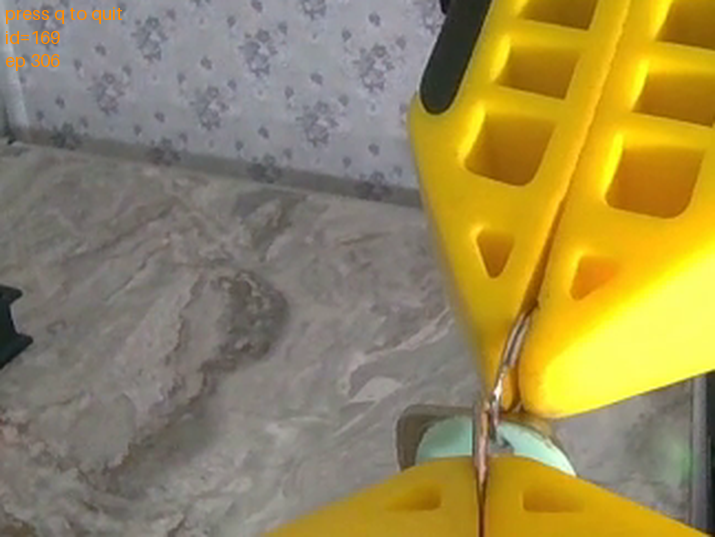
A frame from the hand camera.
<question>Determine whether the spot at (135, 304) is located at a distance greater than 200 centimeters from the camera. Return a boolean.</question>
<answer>false</answer>
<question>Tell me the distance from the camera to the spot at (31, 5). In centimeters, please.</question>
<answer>89.2</answer>
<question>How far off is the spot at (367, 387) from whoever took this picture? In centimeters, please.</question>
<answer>58.0</answer>
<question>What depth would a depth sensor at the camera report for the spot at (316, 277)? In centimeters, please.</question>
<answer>68.7</answer>
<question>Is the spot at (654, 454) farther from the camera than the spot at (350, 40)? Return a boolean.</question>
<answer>false</answer>
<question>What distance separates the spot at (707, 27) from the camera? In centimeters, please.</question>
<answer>11.1</answer>
